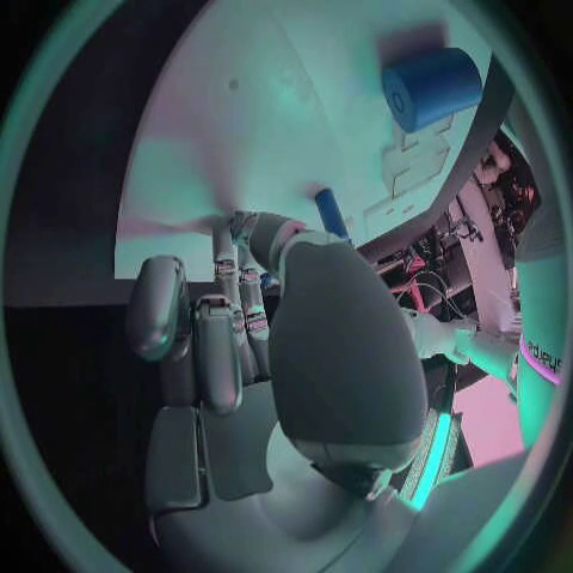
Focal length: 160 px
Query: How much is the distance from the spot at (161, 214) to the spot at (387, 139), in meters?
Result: It's about 0.176 meters.
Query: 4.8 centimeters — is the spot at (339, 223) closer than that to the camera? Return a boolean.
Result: False
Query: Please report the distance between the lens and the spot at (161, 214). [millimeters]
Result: 87 millimeters.
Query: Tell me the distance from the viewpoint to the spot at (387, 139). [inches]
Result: Around 3.7 inches.
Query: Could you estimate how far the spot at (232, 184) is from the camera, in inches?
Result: Its depth is about 3.7 inches.
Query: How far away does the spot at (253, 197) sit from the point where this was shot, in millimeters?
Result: 112 millimeters, roughly.
